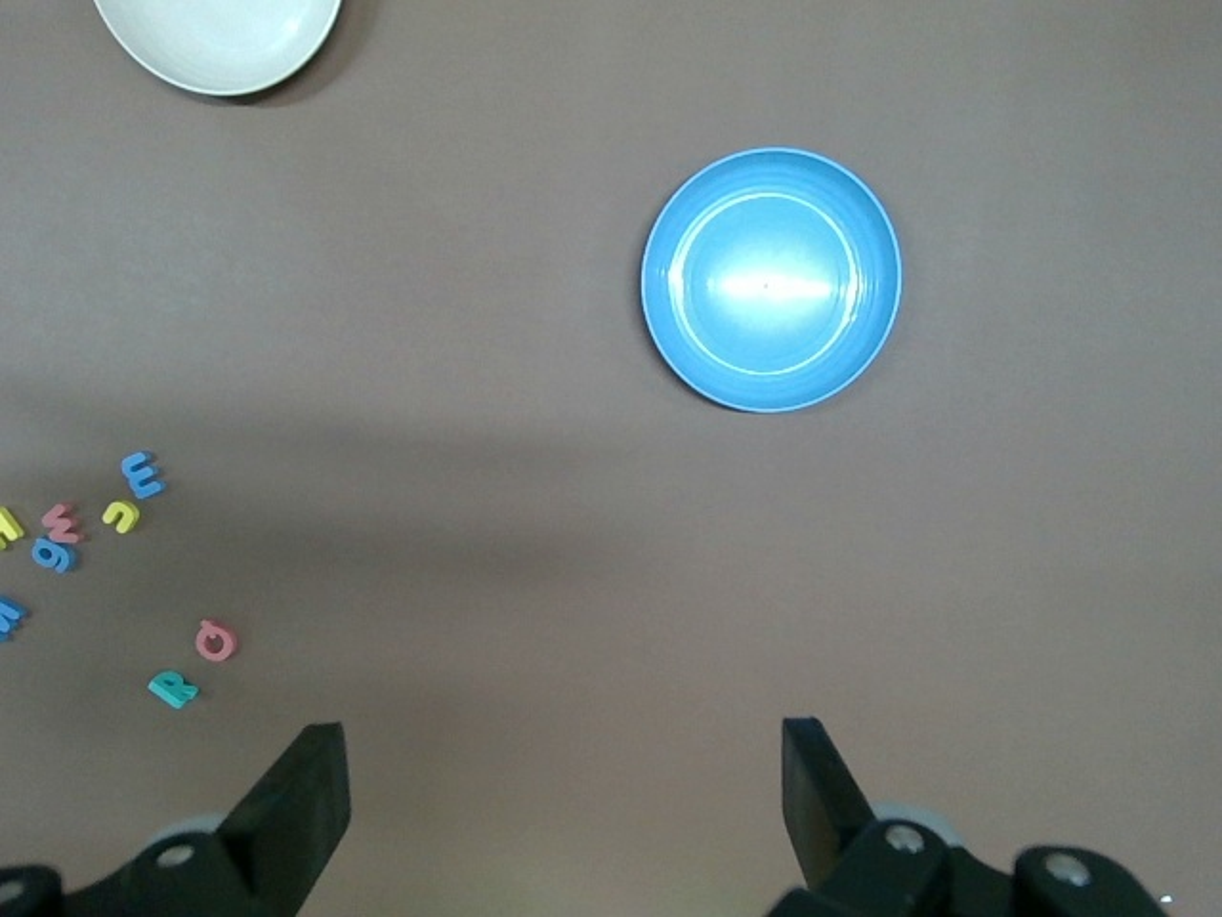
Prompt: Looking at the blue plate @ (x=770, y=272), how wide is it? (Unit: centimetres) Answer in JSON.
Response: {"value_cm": 19.4}

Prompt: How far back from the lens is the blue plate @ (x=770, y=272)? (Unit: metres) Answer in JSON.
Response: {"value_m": 0.573}

